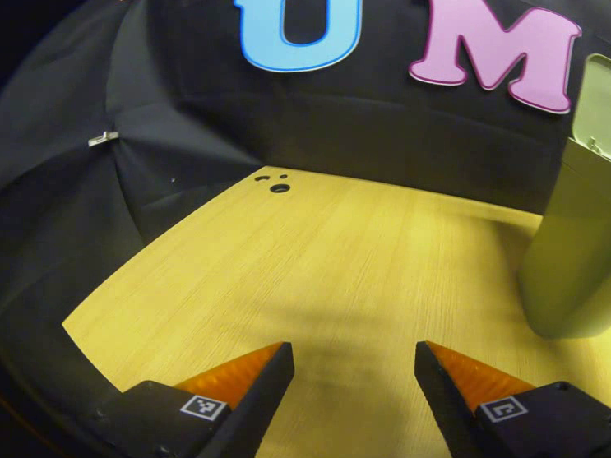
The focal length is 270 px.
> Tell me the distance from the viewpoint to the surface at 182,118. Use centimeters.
67.6cm
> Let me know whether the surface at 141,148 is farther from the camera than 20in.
Yes
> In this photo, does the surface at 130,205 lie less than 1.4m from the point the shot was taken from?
Yes
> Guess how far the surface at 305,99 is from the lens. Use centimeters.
56.2cm
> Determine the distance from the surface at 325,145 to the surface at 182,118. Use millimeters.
454mm
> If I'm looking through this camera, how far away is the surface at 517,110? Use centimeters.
35.7cm
